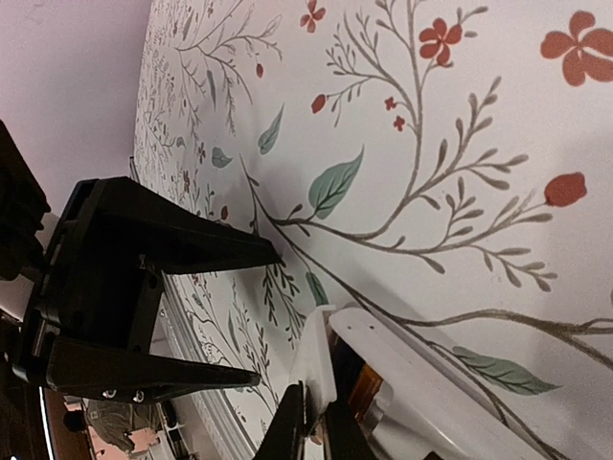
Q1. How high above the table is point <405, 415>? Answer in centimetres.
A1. Its height is 1.8 cm.

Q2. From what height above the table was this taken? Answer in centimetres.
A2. It's 7.2 cm up.

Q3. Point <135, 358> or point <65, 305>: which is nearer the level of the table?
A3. It's point <135, 358>.

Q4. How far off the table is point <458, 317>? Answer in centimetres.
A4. Its height is 0.0 cm.

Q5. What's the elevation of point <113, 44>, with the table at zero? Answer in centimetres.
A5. It's 5.1 cm up.

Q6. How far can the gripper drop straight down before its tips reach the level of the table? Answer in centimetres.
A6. The tips are 2.2 cm up.

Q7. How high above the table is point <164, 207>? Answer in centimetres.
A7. It's 4.3 cm up.

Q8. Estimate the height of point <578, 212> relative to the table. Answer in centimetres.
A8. Its height is 0.0 cm.

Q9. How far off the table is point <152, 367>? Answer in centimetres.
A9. It's 6.3 cm up.

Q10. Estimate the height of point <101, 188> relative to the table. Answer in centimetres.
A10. Its height is 7.0 cm.

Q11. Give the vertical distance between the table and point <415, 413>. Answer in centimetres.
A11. It's 1.7 cm up.

